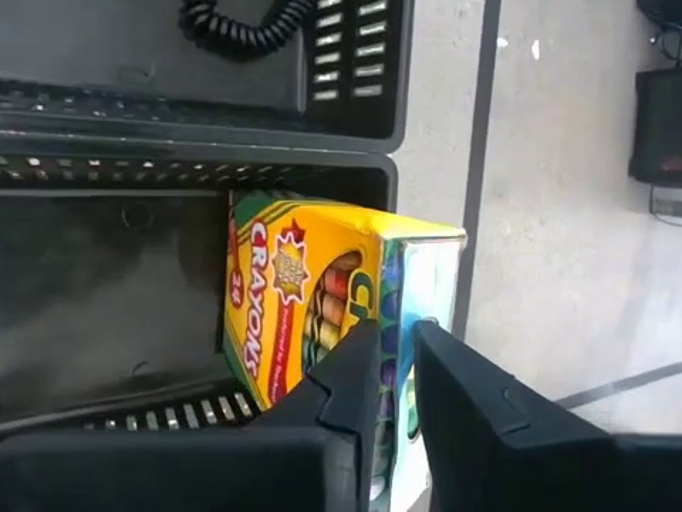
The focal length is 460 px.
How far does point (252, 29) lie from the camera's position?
189 mm

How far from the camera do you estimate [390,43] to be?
0.157 meters

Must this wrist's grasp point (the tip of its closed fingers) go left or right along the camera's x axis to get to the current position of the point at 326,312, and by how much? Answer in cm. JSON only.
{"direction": "left", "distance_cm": 1.9}

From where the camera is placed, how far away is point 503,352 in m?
1.785

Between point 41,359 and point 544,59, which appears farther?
point 544,59

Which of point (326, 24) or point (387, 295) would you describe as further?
point (326, 24)

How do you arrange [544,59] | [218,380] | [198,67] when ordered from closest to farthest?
[198,67]
[218,380]
[544,59]

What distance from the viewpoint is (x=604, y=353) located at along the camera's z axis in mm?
2152

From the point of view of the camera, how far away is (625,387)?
7.568 feet

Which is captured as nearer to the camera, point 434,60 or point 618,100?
point 434,60

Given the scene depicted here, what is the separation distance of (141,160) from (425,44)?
55.44 inches

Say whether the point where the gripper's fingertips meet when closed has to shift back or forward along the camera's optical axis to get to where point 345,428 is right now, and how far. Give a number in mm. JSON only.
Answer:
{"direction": "back", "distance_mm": 49}

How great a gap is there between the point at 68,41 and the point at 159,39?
30 millimetres

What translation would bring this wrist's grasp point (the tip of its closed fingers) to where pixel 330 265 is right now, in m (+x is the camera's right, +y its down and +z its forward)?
(-0.018, -0.017, 0.016)

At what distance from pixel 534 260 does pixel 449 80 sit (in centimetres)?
79.0

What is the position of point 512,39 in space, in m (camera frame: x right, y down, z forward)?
(0.579, -0.730, 1.525)

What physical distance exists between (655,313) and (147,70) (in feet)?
9.151

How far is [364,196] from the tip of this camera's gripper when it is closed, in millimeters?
80

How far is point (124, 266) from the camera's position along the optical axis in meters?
0.177

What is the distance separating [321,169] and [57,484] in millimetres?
141

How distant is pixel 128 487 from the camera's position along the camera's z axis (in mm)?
37

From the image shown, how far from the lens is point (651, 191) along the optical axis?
6.897 feet

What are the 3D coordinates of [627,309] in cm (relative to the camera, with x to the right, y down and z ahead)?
(140.4, 26.1, 218.1)

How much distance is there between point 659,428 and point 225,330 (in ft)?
10.593

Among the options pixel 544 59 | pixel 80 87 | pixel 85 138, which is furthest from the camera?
pixel 544 59

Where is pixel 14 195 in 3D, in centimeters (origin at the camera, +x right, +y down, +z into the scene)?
(-10.8, -2.0, 15.7)

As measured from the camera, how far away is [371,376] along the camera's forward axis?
0.080 meters
